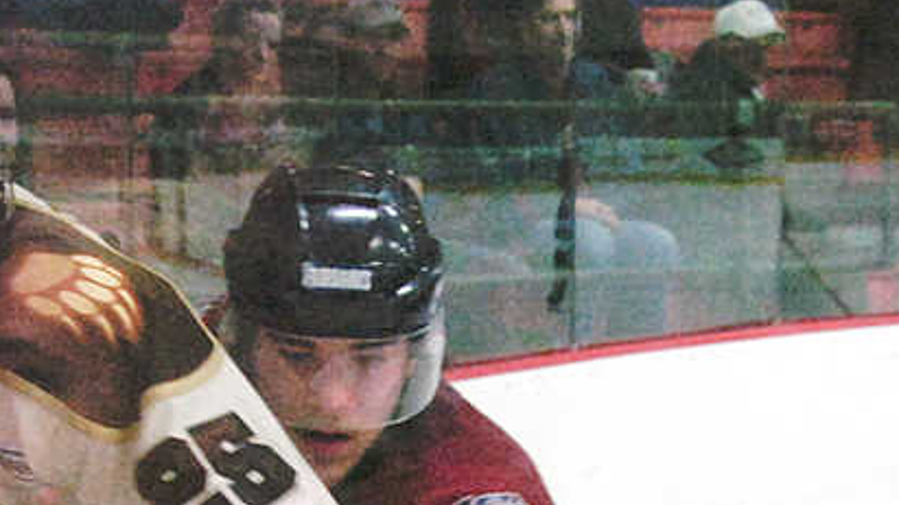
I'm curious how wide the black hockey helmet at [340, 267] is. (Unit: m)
0.24
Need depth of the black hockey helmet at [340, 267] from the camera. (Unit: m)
3.11
